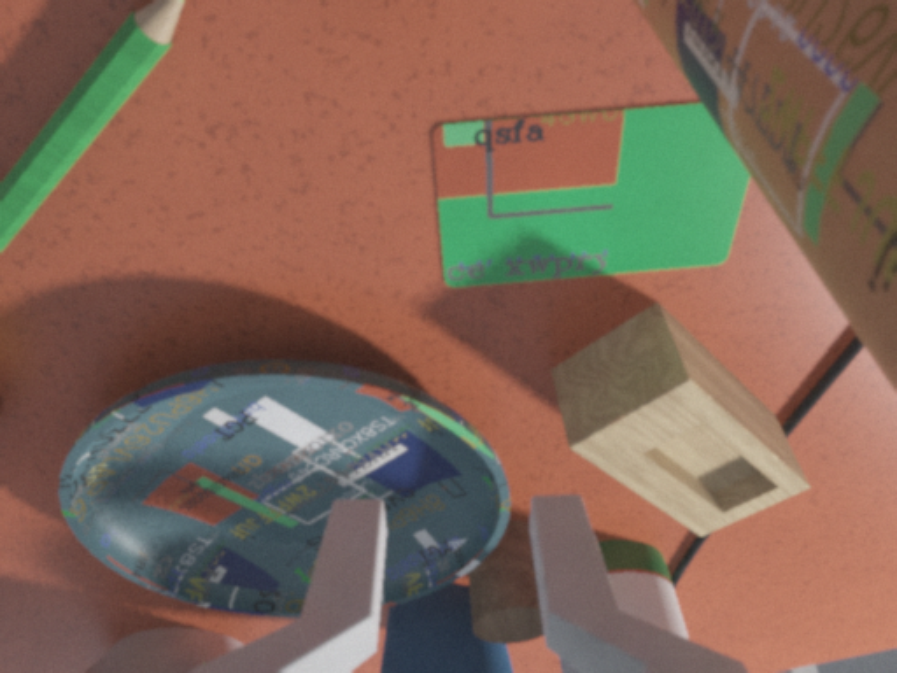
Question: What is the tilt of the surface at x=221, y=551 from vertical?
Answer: 67°

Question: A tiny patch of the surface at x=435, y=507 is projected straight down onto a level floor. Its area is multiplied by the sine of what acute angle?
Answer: 70°

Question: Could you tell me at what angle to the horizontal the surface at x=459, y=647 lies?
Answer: 82°

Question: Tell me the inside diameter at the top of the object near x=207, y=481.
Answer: 15.3 centimeters

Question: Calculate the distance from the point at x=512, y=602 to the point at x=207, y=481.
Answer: 13.0 centimeters

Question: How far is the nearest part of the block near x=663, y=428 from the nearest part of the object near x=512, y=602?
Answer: 6.9 centimeters

